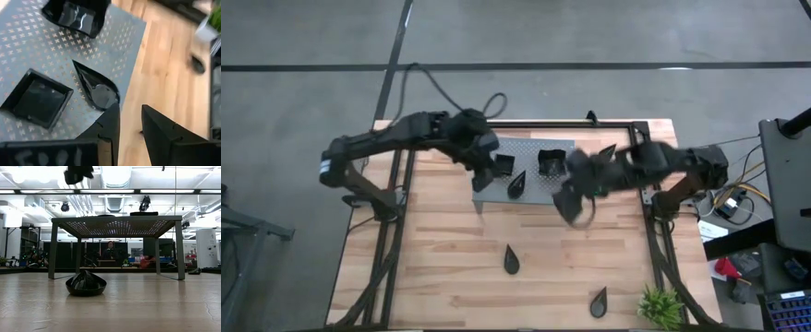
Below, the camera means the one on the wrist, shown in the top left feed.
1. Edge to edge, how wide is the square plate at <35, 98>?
6.3 cm
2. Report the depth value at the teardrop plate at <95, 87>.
23.1 cm
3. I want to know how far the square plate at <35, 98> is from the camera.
19.4 cm
